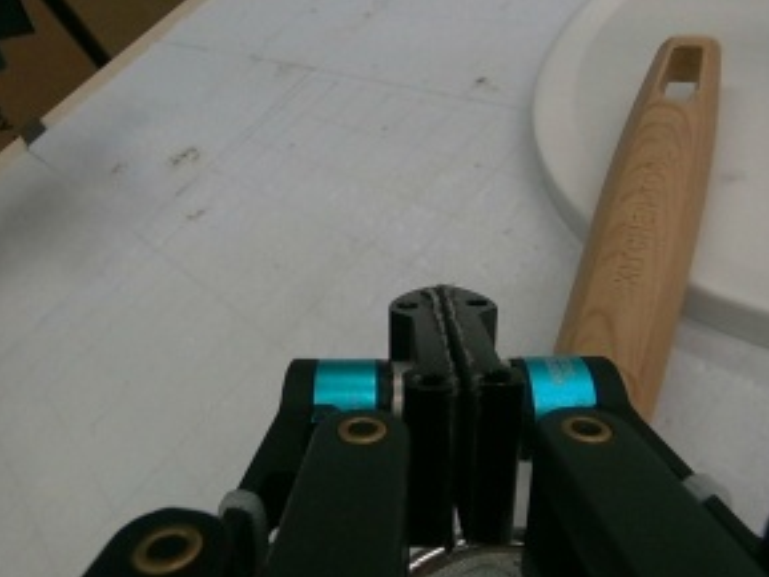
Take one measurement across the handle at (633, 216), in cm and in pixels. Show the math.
Actual size: about 2.3 cm
Edges: (597, 206), (697, 234)
Size in the image = sqrt((697 - 597)^2 + (234 - 206)^2) = 104 px
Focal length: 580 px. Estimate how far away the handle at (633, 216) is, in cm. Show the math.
Depth = focal length * actual size / size in the image = 580 * 2.3 / 104 = 12.8 cm
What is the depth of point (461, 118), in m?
0.228
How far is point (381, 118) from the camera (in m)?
0.250
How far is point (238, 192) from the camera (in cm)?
26.0
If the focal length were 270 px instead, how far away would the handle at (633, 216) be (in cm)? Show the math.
Depth = focal length * actual size / size in the image = 270 * 2.3 / 104 = 6.0 cm
